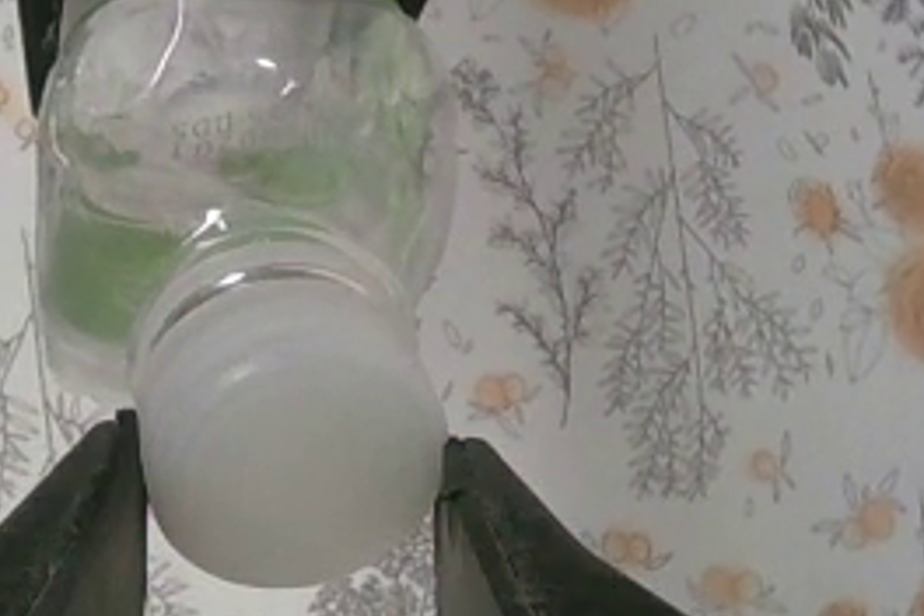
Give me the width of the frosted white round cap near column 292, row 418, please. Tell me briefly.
Something like 31 mm.

